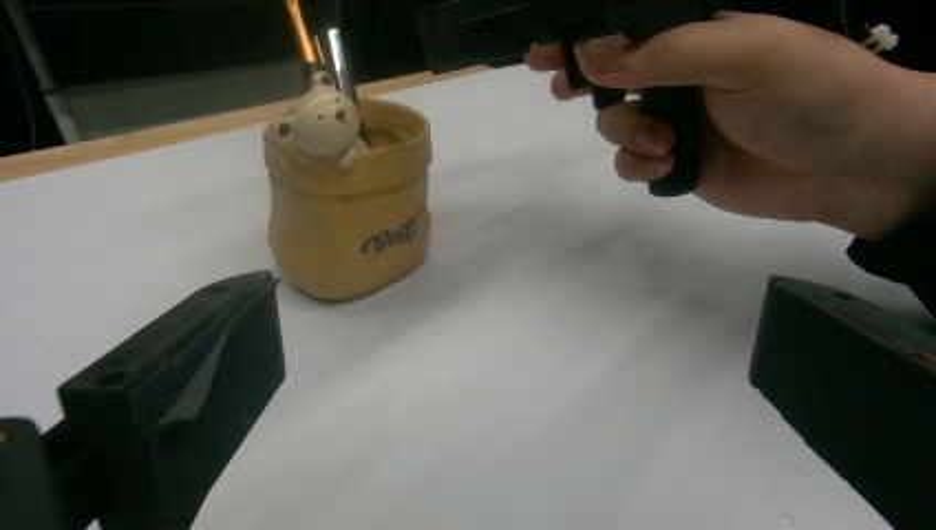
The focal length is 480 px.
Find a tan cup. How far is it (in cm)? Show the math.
Position in the image: (349, 215)
Edge pixels: (273, 203), (425, 196)
Apparent size = sqrt((425 - 273)**2 + (203 - 196)**2) = 152 px
Real size ~ 7.1 cm
Distance = focal length * real size / apparent size = 480 * 7.1 / 152 = 22.4 cm
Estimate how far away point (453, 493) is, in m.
0.168
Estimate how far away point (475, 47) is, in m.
0.180
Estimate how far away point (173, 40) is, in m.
1.455
